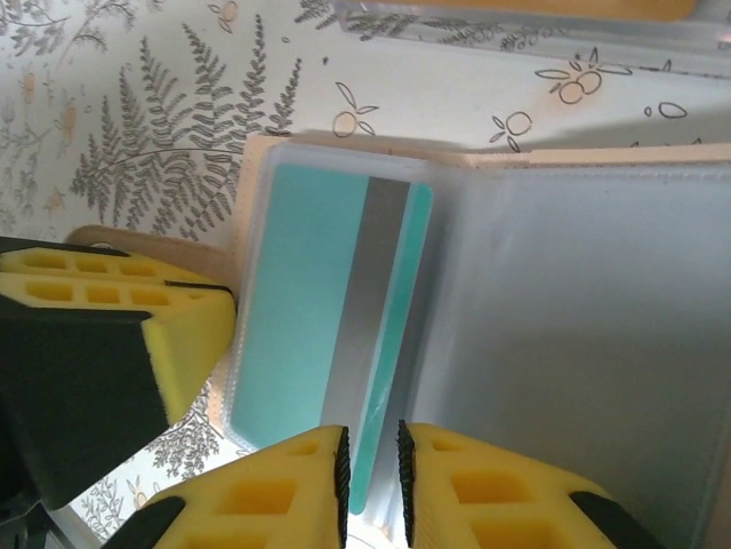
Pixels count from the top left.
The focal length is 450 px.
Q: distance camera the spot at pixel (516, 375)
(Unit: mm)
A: 93 mm
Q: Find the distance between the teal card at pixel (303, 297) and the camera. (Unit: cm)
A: 12.6 cm
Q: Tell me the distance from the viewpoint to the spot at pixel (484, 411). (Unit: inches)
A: 3.8 in
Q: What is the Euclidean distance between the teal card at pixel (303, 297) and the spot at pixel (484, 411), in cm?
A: 5.7 cm
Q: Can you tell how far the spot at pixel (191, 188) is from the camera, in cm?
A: 17.4 cm
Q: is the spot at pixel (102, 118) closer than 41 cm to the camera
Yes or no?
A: yes
